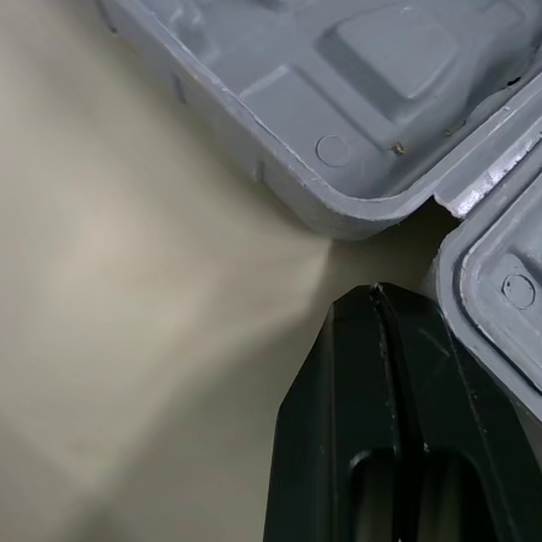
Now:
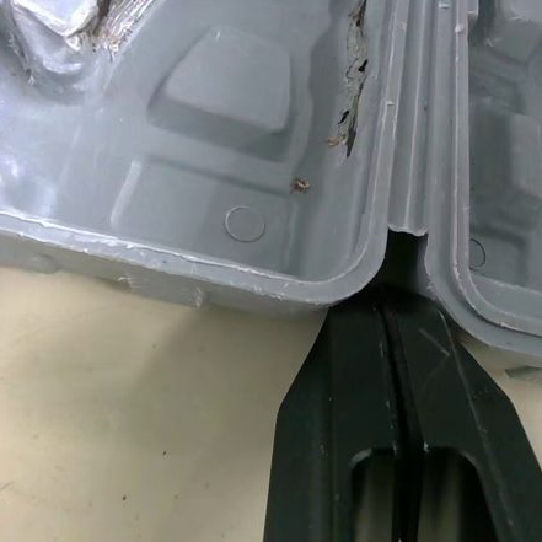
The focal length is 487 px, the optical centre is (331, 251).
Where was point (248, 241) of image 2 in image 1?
moved
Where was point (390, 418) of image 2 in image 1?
on the gripper
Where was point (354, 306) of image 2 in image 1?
on the gripper
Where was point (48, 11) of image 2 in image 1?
out of view
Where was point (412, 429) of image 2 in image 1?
on the gripper
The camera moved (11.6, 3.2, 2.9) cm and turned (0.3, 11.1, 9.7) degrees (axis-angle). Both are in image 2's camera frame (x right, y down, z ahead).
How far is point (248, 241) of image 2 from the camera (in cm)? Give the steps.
Same point in image 1: it moved, so can't triangulate
Depth ~ 9.6 cm
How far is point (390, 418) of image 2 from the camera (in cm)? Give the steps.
Same point in image 1: it moves with the camera, so can't triangulate
Depth ~ 6.1 cm
